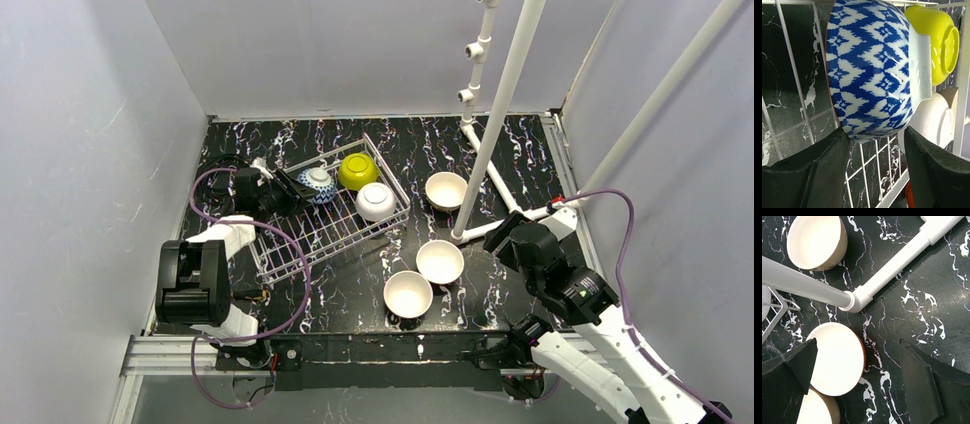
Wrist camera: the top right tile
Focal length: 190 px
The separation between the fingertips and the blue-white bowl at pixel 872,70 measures 2.6in.
